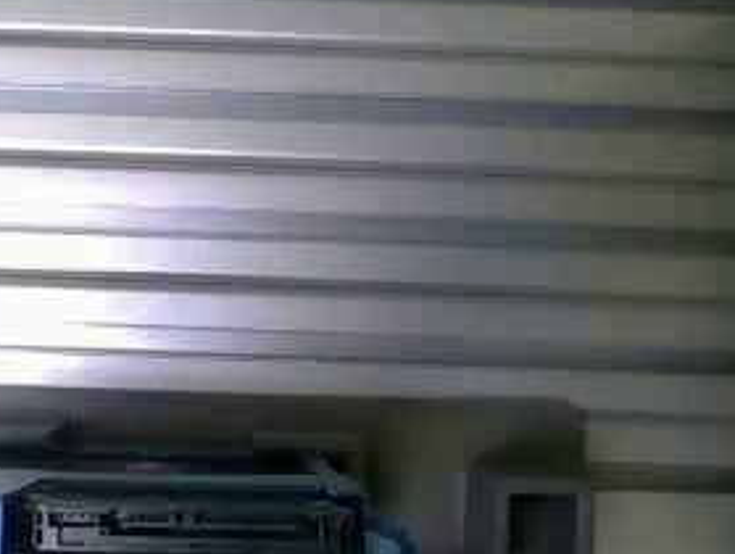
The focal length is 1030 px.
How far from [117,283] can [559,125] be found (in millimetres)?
156

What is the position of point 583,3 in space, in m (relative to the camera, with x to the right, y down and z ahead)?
(0.070, -0.089, 0.361)

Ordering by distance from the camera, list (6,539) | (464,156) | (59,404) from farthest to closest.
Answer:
(464,156), (59,404), (6,539)

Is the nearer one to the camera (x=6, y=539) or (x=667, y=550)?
(x=6, y=539)

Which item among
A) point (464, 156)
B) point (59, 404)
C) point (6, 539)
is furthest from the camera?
point (464, 156)

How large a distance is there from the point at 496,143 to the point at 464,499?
118 mm

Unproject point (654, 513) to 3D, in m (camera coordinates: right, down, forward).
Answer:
(0.095, 0.080, 0.358)

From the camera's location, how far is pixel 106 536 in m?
0.187

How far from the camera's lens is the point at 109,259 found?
339mm

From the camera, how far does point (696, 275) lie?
1.190 feet

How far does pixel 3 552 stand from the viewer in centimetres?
18.0

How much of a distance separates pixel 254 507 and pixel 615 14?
9.28 inches

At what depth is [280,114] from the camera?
1.142ft

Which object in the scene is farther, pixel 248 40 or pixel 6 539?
pixel 248 40

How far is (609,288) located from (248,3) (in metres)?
0.153

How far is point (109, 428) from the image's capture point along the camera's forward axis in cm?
33.5

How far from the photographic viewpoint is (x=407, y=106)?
35.3 centimetres

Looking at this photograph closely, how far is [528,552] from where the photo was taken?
1.119 feet

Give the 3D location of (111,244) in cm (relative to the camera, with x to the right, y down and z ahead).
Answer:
(-8.6, -1.1, 34.0)

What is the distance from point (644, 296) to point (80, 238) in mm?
189

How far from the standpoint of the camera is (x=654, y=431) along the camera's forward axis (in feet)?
1.178

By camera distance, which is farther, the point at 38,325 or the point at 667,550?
the point at 667,550

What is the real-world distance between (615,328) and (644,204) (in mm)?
42
